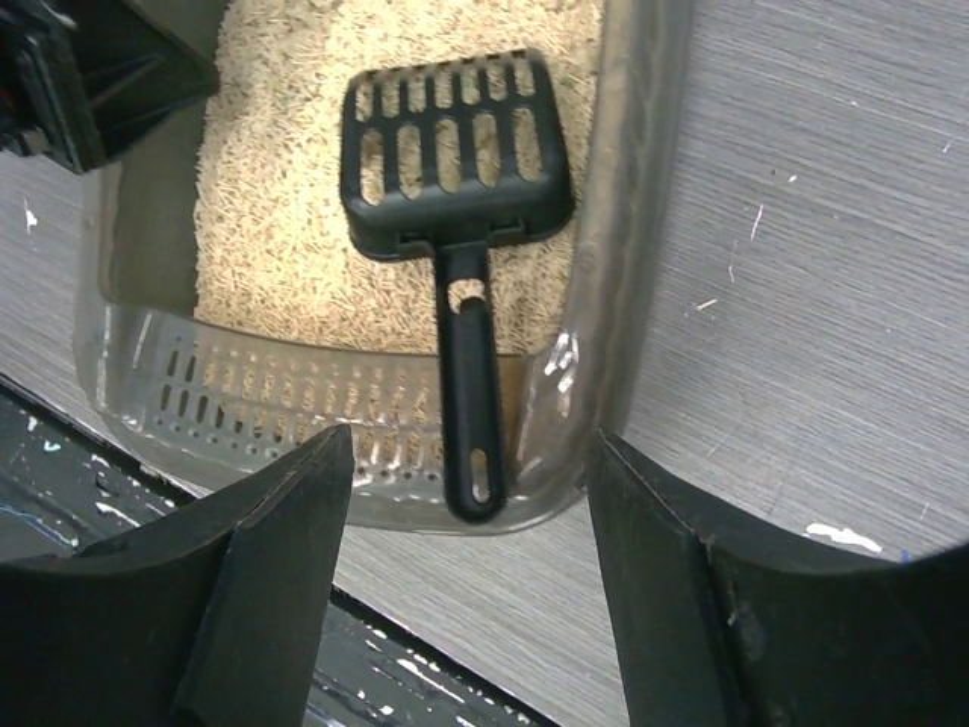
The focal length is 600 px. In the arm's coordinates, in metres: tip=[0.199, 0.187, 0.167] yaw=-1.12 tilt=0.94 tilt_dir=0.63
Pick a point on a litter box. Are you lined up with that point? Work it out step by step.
Litter box: pixel (206, 402)
Where the gripper would land if lowered straight down: (517, 427)
Error right in the image ≈ -0.141 m
Error up in the image ≈ 0.009 m
Image right, in the arm's axes = (cos(yaw), sin(yaw)) = (cos(-1.12), sin(-1.12)) = (0.436, -0.900)
Image up, in the arm's axes = (-sin(yaw), cos(yaw)) = (0.900, 0.436)
Move = error right * image right + error up * image up = -0.141 * (0.436, -0.900) + 0.009 * (0.900, 0.436) = (-0.053, 0.131) m
Target = tip + move = (0.199, 0.187) + (-0.053, 0.131) = (0.146, 0.318) m
Length of the move = sqrt((-0.053)^2 + 0.131^2) = 0.141 m
Lined up (within 0.02 m)? 0.141 >= 0.02, so no
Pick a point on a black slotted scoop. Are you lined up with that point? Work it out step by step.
Black slotted scoop: pixel (456, 159)
Where the gripper would land if lowered straight down: (517, 427)
Error right in the image ≈ -0.027 m
Error up in the image ≈ 0.107 m
Image right, in the arm's axes = (cos(yaw), sin(yaw)) = (cos(-1.12), sin(-1.12)) = (0.436, -0.900)
Image up, in the arm's axes = (-sin(yaw), cos(yaw)) = (0.900, 0.436)
Move = error right * image right + error up * image up = -0.027 * (0.436, -0.900) + 0.107 * (0.900, 0.436) = (0.085, 0.071) m
Target = tip + move = (0.199, 0.187) + (0.085, 0.071) = (0.284, 0.258) m
Length of the move = sqrt(0.085^2 + 0.071^2) = 0.111 m
Lined up (within 0.02 m)? 0.111 >= 0.02, so no
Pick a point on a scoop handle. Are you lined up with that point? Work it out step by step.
Scoop handle: pixel (465, 329)
Where the gripper would land if lowered straight down: (517, 427)
Error right in the image ≈ -0.019 m
Error up in the image ≈ 0.036 m
Image right, in the arm's axes = (cos(yaw), sin(yaw)) = (cos(-1.12), sin(-1.12)) = (0.436, -0.900)
Image up, in the arm's axes = (-sin(yaw), cos(yaw)) = (0.900, 0.436)
Move = error right * image right + error up * image up = -0.019 * (0.436, -0.900) + 0.036 * (0.900, 0.436) = (0.024, 0.033) m
Target = tip + move = (0.199, 0.187) + (0.024, 0.033) = (0.223, 0.220) m
Length of the move = sqrt(0.024^2 + 0.033^2) = 0.041 m
Lined up (within 0.02 m)? 0.041 >= 0.02, so no
